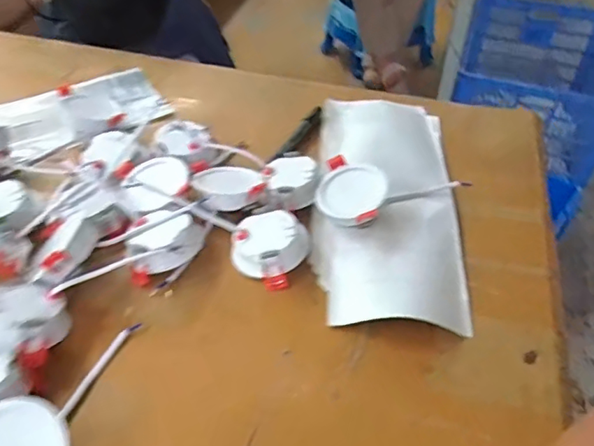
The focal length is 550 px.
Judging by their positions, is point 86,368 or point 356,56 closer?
point 86,368

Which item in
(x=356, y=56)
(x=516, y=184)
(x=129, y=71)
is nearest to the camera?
(x=516, y=184)

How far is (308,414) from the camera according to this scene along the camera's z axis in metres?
0.407

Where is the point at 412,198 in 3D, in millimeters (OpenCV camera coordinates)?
(123, -26, 583)

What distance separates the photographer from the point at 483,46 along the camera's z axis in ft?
7.475

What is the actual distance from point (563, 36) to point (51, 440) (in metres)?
2.351

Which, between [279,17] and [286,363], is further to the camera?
[279,17]

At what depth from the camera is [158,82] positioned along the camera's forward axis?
2.510 ft

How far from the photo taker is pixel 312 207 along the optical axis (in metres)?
0.553

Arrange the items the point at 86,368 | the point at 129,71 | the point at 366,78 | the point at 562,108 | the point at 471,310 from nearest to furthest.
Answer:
the point at 86,368, the point at 471,310, the point at 129,71, the point at 562,108, the point at 366,78

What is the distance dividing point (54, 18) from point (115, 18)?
5.17 inches

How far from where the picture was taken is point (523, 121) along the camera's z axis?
0.691 meters

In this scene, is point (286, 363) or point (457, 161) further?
point (457, 161)

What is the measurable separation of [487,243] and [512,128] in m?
0.212

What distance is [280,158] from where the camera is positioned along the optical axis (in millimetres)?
598

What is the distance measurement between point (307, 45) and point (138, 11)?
1.458 meters

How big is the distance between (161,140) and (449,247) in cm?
32.6

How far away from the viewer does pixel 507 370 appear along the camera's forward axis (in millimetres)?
437

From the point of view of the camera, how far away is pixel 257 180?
566 millimetres

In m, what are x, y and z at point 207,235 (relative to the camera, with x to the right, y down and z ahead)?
(-0.086, 0.012, 0.521)

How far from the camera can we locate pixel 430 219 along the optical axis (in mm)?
555

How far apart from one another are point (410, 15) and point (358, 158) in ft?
5.469

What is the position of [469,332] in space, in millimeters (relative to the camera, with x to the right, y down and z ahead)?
(146, 92, 462)
